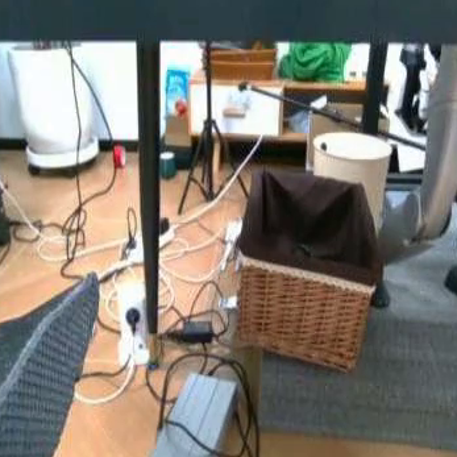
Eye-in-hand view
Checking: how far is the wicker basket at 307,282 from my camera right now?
Depth: 95.6 cm.
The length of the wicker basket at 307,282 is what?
My estimate is 29.4 cm.
